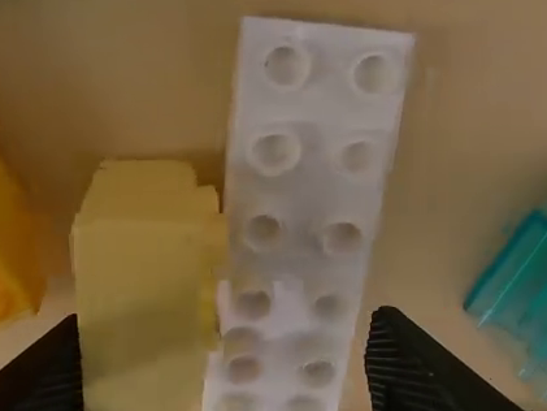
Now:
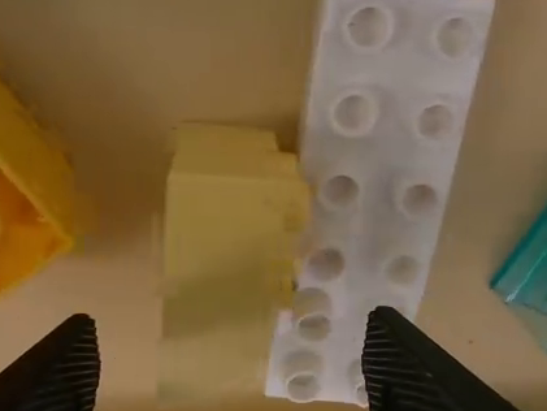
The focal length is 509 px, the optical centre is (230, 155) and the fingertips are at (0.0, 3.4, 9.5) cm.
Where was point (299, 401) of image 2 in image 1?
out of view
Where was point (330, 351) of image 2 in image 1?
[264, 391]
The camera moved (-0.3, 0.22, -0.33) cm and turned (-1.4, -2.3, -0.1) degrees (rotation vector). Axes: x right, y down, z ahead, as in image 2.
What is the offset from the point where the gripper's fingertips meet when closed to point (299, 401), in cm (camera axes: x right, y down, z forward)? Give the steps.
Match in image 1: out of view, so can't triangulate
Depth ≈ 12.5 cm
Right of the camera = (x - centre x) * depth / focal length = (299 - 230) * 12.5 / 509 = 1.7 cm
Down from the camera = (y - centre y) * depth / focal length = (401 - 155) * 12.5 / 509 = 6.0 cm
Offset = (right, down, depth) - fingertips = (1.7, 6.0, 12.5) - (0.0, 3.4, 9.5) = (1.7, 2.6, 3.0) cm
Between the fingers? no
